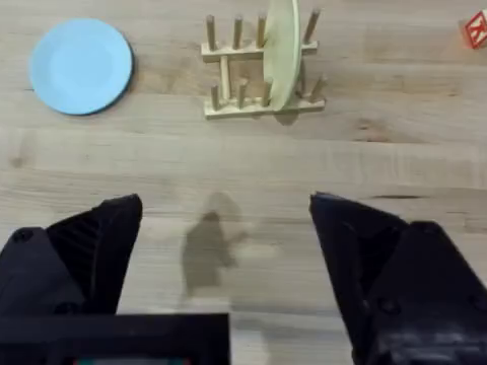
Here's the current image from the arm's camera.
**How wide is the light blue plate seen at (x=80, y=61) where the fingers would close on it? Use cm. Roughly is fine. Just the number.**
11

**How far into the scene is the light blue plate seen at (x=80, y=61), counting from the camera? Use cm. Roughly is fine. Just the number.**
42

